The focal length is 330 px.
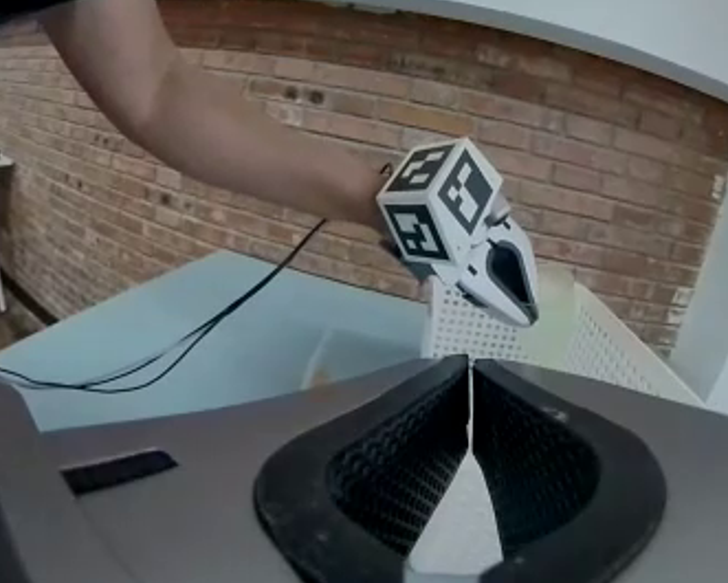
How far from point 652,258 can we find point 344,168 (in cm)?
77.9

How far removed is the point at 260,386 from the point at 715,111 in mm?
1111

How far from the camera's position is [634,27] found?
0.34m

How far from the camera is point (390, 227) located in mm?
286

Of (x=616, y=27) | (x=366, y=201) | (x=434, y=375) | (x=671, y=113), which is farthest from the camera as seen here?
(x=671, y=113)

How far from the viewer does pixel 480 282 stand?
0.977 ft

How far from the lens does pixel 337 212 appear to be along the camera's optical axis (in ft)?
1.05

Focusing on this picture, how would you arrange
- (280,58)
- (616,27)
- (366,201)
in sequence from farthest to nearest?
(280,58), (616,27), (366,201)

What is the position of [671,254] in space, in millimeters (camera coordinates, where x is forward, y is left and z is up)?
(594, -740, 48)

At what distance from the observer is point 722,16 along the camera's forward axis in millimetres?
247

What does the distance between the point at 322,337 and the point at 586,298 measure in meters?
0.48

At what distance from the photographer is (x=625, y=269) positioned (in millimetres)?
649

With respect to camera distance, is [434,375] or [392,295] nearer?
[434,375]

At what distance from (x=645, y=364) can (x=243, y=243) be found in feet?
3.05

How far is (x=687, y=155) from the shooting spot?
19.22 inches

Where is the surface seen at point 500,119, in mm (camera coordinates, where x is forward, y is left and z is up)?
(611, -284, 367)

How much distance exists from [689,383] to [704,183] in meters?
0.52

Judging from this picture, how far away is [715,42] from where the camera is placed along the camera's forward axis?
28.0 centimetres

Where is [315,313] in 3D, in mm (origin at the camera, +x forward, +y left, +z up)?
(749, 102, -47)

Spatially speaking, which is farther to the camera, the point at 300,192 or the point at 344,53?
the point at 344,53

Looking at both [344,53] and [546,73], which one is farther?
[344,53]

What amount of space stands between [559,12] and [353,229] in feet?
2.17

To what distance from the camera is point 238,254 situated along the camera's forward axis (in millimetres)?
953
